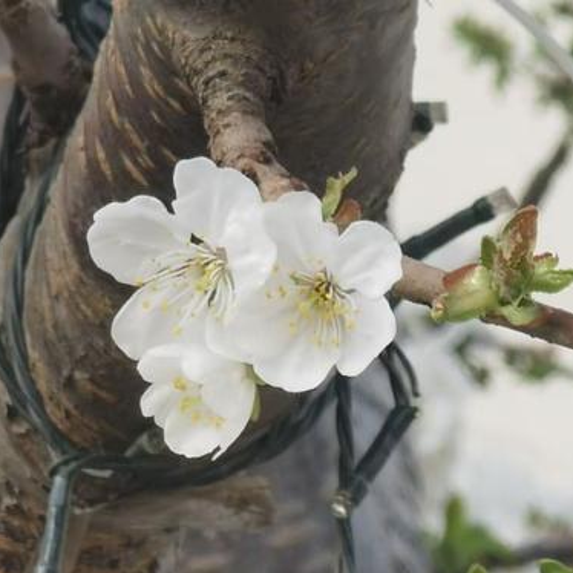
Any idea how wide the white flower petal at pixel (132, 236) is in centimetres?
1.4 centimetres
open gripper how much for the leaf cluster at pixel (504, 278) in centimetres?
2.1 centimetres
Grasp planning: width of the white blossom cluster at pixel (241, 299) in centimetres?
4.6 centimetres
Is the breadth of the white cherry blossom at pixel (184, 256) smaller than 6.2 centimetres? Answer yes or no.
yes
